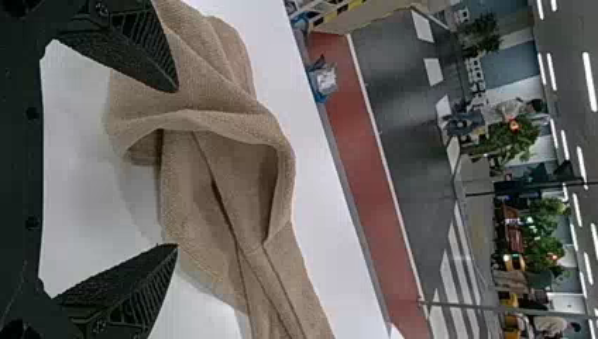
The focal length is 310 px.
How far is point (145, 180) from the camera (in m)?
0.25
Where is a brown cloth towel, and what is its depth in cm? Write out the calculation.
Position in the image: (212, 151)
Opposite edges: (159, 208), (291, 147)
Size in the image = sqrt((291 - 159)**2 + (208 - 147)**2) = 145 px
Real size ~ 11.7 cm
Depth = focal length * real size / size in the image = 310 * 11.7 / 145 = 25.0 cm
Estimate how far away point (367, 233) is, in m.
2.48
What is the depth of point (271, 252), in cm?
30.6
